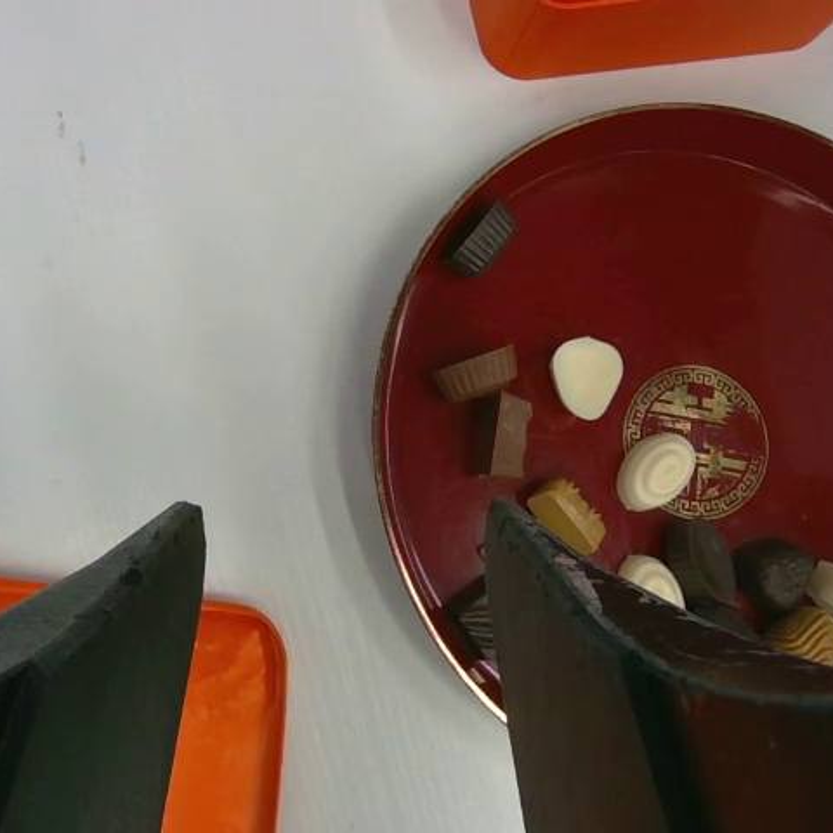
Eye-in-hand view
Prompt: Tell me how much farther the gripper must advance to line up with the red plate at (819, 226). Give it in cm.
Response: 22.0 cm

Prompt: I'm aiming for the chocolate at (587, 377): left or right from here?
Response: Right

Prompt: Is the red plate at (819, 226) sitting left or right of the fingertips?
Response: Right

Prompt: What's the distance from my viewpoint to the chocolate at (587, 377), in cm?
Response: 31.7 cm

